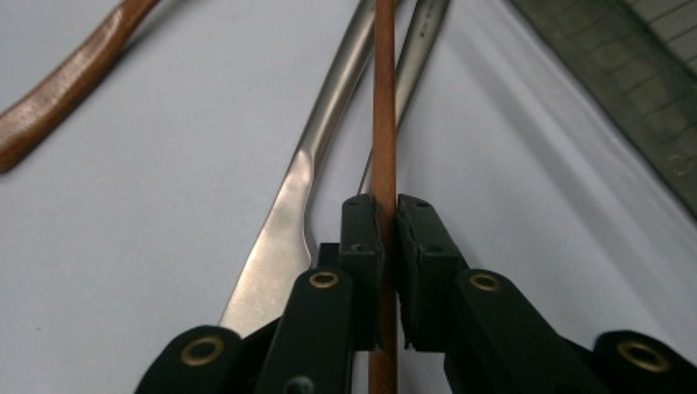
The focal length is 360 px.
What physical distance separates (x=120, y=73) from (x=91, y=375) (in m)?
0.115

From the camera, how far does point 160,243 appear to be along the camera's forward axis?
0.124m

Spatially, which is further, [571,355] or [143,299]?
[143,299]

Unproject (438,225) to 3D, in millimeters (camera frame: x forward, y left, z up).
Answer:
(85, -22, -6)

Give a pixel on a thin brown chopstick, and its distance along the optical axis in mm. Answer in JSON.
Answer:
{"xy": [382, 123], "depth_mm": 109}

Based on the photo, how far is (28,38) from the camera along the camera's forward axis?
0.510 feet

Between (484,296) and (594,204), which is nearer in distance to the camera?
(484,296)

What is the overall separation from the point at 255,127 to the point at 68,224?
7.6cm

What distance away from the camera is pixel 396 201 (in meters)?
0.101

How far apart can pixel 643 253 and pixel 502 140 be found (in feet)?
0.184

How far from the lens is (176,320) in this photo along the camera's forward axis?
116 mm

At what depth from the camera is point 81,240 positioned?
12.6 cm

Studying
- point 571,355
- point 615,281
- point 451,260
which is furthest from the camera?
point 615,281

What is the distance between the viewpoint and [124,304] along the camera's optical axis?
0.388ft

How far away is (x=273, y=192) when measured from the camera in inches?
4.99

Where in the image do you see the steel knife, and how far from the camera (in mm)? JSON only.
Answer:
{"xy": [319, 156], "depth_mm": 129}

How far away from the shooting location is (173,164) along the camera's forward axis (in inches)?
5.21

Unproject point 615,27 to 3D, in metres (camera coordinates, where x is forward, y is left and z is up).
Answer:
(0.108, -0.082, 0.052)

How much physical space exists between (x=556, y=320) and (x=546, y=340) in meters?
0.065
